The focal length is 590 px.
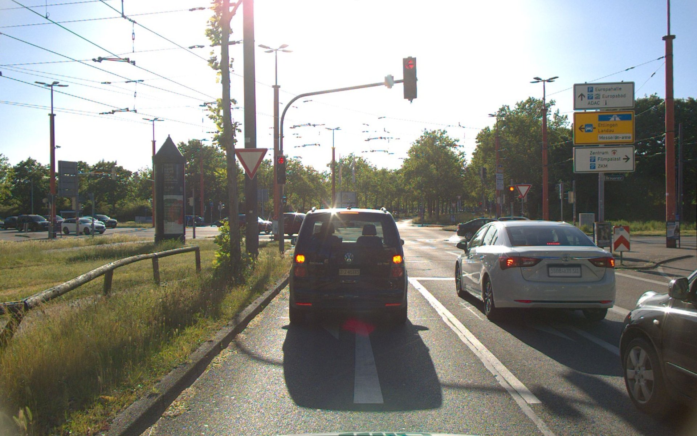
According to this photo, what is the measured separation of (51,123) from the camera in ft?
164

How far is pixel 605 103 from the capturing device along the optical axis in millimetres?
22301

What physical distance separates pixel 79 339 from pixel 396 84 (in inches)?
518

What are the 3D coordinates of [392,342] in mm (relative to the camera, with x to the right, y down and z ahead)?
(472, 1504, 7251)

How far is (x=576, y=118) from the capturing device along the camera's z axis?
73.7 ft

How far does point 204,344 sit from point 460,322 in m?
3.86

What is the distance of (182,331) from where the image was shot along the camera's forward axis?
6.93 meters

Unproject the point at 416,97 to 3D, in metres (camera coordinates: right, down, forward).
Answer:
(1.81, -3.21, 16.86)

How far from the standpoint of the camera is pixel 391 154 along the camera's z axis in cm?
3876

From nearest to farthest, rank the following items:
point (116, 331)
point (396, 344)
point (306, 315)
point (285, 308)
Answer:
point (116, 331), point (396, 344), point (306, 315), point (285, 308)

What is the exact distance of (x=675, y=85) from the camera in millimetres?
29567

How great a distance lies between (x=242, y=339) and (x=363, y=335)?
1.55 m

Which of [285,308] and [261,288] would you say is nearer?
[285,308]

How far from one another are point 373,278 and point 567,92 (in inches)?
684

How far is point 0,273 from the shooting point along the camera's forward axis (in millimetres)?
15675

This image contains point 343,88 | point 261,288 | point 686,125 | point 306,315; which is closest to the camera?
point 306,315

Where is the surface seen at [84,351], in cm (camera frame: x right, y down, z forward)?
(-239, 115, 519)

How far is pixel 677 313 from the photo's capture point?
4326 millimetres

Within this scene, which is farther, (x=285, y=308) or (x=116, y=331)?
(x=285, y=308)

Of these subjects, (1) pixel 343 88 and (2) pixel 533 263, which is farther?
(1) pixel 343 88

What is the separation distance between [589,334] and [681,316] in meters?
3.41

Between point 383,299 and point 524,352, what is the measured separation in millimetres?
1972

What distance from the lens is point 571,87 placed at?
885 inches
